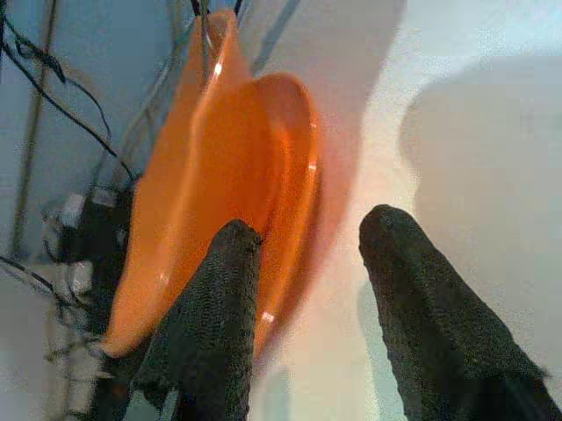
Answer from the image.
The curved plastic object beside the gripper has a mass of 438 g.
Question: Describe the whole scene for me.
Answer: A gripper with two fingers reaches over a pale surface, with one finger in front of a curved plastic object. Loose wires and some blurry equipment are off to the left. Soft shadows fall across the surface on the right.

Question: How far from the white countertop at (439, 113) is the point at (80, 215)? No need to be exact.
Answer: 50 centimeters

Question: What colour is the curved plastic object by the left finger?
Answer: Bright orange.

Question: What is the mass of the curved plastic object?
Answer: The curved plastic object has a mass of 438 g.

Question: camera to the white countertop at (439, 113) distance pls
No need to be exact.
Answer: 12 centimeters

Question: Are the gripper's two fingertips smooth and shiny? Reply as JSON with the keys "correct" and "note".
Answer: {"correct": false, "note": "The fingertips have a textured, matte surface."}

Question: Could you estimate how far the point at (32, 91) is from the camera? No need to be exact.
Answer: 44 centimeters

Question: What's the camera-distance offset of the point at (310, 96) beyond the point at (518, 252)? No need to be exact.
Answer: 11 centimeters

